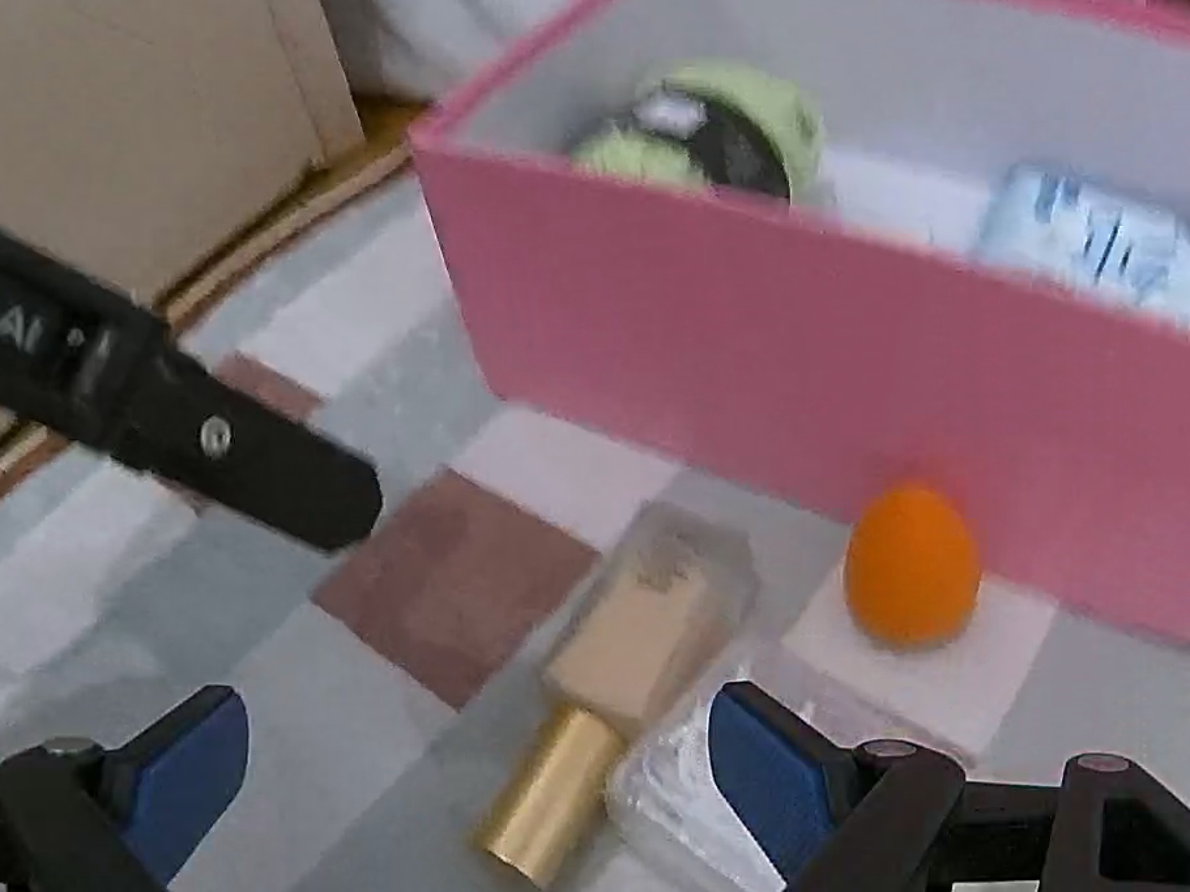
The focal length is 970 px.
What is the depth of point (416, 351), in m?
0.384
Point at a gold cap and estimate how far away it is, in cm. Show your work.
Location: (547, 807)
Endpoints: (508, 867), (603, 721)
Apparent size = sqrt((603 - 508)^2 + (867 - 721)^2) = 174 px
True size: about 4.3 cm
Depth = focal length * true size / apparent size = 970 * 4.3 / 174 = 24.0 cm
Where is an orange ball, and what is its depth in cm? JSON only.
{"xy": [911, 571], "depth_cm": 23.1}
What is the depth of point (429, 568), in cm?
31.2
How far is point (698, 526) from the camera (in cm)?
29.3
